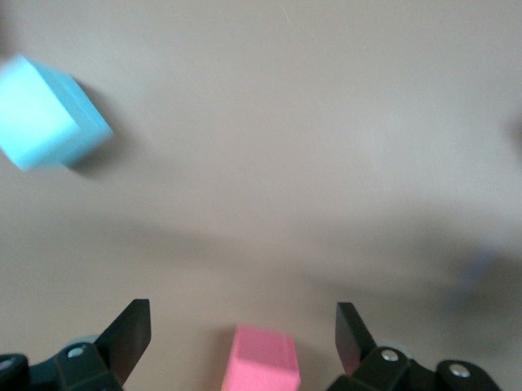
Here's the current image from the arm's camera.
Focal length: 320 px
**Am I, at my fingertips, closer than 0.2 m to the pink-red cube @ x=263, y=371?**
yes

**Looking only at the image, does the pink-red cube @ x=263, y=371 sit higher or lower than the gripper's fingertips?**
lower

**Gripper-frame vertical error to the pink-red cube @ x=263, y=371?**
0.102 m down

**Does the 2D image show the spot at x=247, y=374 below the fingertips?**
yes

